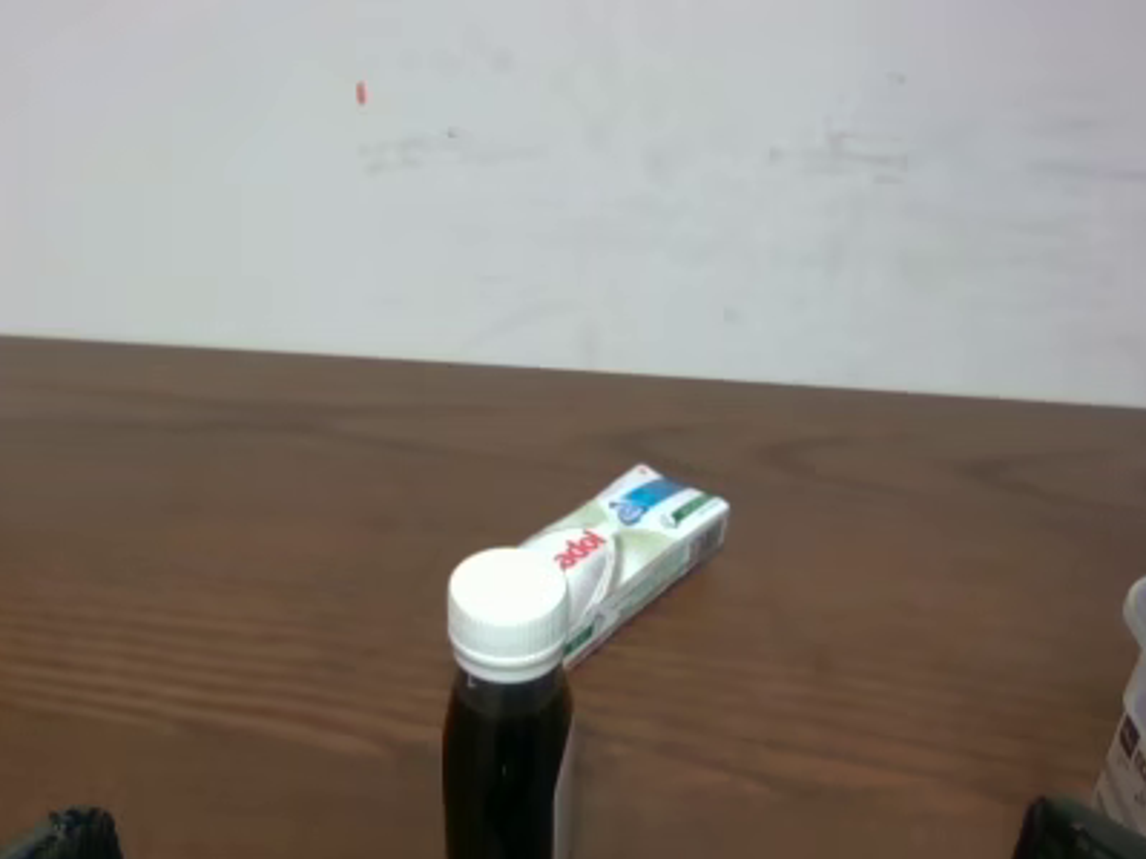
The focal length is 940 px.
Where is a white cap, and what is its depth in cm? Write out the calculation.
Pixel: (512, 607)
Edges: (508, 550), (508, 682)
Size in the image = 682 - 550 = 132 px
Actual size: about 3.3 cm
Distance = focal length * actual size / size in the image = 940 * 3.3 / 132 = 23.5 cm
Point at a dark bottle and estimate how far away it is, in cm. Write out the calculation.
Pixel: (512, 699)
Edges: (446, 742), (570, 742)
Size in the image = 570 - 446 = 124 px
Actual size: about 3.3 cm
Distance = focal length * actual size / size in the image = 940 * 3.3 / 124 = 25.0 cm
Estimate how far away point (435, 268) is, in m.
0.599
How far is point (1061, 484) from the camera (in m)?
0.502
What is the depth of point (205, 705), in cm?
35.0
